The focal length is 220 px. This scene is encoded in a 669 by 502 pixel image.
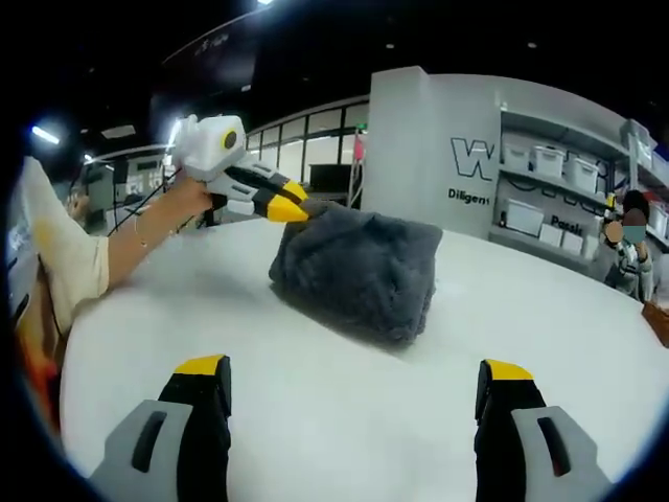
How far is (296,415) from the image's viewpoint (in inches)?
5.37

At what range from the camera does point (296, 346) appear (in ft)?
0.702

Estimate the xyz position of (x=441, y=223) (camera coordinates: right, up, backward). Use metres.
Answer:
(1.151, 0.447, -2.442)

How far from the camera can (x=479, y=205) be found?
2108 millimetres

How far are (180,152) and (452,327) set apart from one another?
0.397m

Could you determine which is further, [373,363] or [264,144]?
[264,144]

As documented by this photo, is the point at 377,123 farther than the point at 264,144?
No

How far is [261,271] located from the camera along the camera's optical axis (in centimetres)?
38.0

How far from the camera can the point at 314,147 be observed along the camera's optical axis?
4056 mm

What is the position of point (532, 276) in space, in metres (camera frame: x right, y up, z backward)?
(0.517, -0.044, -0.448)

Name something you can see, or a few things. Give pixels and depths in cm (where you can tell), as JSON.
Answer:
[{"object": "white table", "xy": [345, 418], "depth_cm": 13.8}, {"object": "sleeve", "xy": [52, 261]}]

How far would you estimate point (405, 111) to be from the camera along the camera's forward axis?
2277 mm

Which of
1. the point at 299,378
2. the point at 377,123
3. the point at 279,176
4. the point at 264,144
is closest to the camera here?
the point at 299,378

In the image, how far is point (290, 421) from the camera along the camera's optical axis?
0.130m

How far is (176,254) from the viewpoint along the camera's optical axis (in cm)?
41.7

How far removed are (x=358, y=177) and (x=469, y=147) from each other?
1460 millimetres

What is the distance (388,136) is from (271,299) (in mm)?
2835

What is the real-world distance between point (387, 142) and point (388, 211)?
922 millimetres
